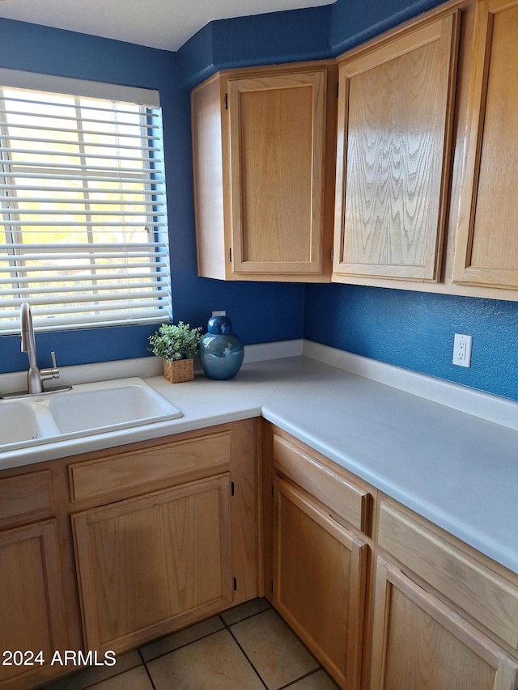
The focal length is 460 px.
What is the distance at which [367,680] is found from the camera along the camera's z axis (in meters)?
1.37

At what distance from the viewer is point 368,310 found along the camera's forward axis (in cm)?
205

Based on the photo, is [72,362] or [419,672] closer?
[419,672]

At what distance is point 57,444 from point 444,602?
1128 mm

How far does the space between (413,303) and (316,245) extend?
1.46 ft

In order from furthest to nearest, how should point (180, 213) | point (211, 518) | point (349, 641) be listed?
point (180, 213) → point (211, 518) → point (349, 641)

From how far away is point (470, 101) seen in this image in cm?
122

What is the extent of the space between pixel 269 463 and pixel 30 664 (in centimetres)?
100

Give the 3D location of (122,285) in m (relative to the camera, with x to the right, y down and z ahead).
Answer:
(-0.60, -0.27, 2.06)

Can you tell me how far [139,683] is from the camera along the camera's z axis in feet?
5.23

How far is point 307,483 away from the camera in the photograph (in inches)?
60.4

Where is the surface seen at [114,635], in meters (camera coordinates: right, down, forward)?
(-0.50, 1.01, 1.62)

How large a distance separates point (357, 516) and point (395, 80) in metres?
1.31

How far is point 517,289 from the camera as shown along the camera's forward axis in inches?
45.7

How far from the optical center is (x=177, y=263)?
7.01ft

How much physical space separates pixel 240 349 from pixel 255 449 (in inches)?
18.5

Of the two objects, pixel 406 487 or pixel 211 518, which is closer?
pixel 406 487

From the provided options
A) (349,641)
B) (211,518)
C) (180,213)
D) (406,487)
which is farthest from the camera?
(180,213)

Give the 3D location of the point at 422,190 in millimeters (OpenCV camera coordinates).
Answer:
(487, -462, 1388)

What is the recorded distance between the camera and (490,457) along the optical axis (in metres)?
1.30

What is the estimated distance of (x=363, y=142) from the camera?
1567 millimetres

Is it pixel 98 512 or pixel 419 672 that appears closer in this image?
pixel 419 672

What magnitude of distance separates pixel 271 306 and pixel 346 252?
2.39ft
